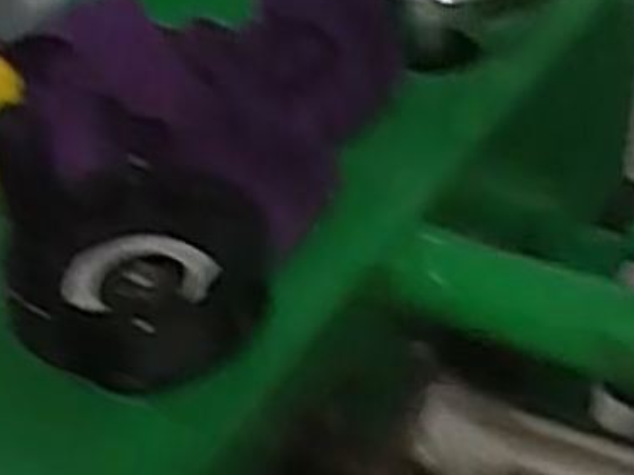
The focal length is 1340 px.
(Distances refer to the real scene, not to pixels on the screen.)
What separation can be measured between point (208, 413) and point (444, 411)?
0.11 m

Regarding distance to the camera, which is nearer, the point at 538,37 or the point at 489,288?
the point at 489,288

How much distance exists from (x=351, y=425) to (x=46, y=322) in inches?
5.92

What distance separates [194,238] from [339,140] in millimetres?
112

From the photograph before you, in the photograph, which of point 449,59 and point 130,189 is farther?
point 449,59

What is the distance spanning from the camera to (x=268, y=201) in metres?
0.54

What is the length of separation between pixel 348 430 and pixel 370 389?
1.9 centimetres

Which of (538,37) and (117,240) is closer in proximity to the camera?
(117,240)

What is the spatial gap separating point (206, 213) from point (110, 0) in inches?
5.83

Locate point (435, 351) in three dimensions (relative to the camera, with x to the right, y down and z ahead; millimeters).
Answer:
(51, 48, 571)

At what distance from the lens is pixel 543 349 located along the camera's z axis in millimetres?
563

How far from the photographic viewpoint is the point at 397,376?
0.56 metres

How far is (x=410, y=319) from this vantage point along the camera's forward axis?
0.58 meters

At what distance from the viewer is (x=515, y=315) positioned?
56.8 cm

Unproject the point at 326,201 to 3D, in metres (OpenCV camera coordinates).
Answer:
(0.004, -0.016, 0.598)

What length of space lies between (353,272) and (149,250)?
0.12 meters

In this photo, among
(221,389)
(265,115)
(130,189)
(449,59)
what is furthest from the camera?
(449,59)

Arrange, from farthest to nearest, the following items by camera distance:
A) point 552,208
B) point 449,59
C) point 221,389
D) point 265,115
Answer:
point 552,208, point 449,59, point 265,115, point 221,389

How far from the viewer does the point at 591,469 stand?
53.3 centimetres

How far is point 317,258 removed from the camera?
1.892 ft

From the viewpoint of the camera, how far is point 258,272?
51.0cm

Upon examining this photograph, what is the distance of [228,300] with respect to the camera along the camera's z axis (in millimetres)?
499

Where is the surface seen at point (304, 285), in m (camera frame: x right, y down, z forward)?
(-0.005, 0.020, 0.567)
